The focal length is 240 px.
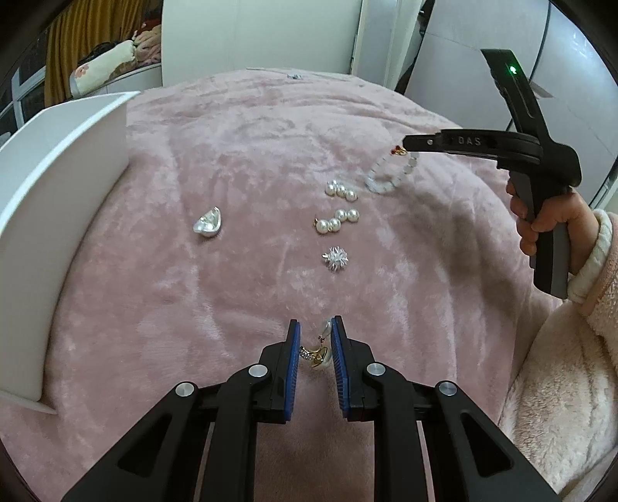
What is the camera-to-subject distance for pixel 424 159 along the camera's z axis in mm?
327

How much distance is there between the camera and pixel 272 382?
0.247 feet

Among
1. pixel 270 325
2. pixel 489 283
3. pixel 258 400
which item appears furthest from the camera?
pixel 489 283

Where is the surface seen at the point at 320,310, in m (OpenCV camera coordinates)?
(0.007, 0.030, 0.164)

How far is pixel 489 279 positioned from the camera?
0.217m

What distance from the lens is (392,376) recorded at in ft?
0.236

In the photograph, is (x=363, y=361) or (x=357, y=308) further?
(x=357, y=308)

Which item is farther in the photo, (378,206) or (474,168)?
(474,168)

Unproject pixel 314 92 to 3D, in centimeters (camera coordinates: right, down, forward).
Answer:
(0.7, -41.0, 44.7)

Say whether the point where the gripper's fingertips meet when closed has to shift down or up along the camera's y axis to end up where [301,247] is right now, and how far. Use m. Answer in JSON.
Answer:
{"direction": "up", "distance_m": 0.050}

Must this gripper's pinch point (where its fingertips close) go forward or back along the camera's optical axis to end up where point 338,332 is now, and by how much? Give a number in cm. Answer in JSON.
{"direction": "back", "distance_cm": 2.4}

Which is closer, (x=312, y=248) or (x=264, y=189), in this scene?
(x=312, y=248)

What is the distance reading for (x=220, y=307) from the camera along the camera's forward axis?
0.485 feet

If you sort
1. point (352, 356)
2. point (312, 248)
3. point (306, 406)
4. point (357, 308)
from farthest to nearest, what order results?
point (312, 248), point (357, 308), point (306, 406), point (352, 356)

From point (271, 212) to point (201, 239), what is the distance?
66 millimetres

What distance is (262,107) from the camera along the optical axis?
362 mm

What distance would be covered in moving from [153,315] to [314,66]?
5.365ft

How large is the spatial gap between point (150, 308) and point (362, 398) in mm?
137

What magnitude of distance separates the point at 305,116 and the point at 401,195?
23.8 cm

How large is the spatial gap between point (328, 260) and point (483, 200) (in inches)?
11.61

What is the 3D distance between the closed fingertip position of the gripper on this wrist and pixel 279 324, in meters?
0.030

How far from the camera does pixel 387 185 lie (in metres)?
0.268

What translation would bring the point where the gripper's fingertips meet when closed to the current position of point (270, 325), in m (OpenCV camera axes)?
(-0.026, 0.004, 0.019)

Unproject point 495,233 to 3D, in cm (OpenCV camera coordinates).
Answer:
(25.9, -4.6, 25.7)

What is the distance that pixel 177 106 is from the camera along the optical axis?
33.3 centimetres

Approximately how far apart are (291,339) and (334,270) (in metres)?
0.094

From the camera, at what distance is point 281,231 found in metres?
0.196
